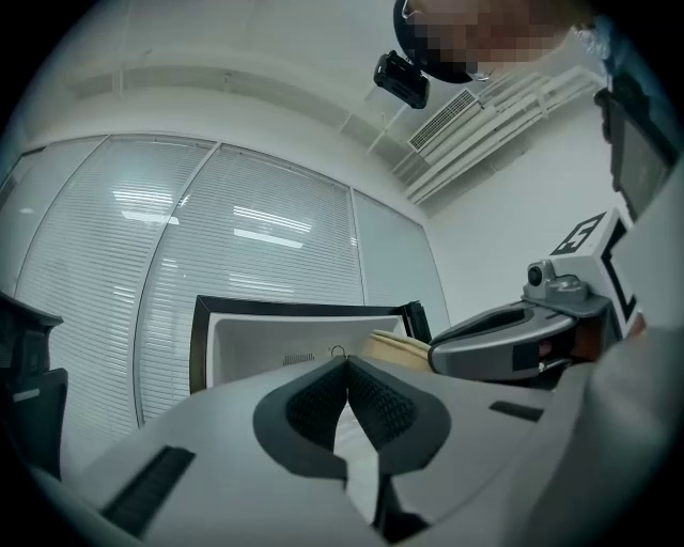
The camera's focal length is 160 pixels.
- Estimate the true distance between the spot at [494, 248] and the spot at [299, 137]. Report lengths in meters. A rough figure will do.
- Roughly 2.21 meters
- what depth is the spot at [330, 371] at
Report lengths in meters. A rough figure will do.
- Roughly 0.09 meters
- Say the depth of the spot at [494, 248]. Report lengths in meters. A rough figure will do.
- Roughly 1.27 meters
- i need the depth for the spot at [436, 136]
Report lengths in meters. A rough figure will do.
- Roughly 1.23 meters
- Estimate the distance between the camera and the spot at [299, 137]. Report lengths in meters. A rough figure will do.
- Roughly 1.25 meters
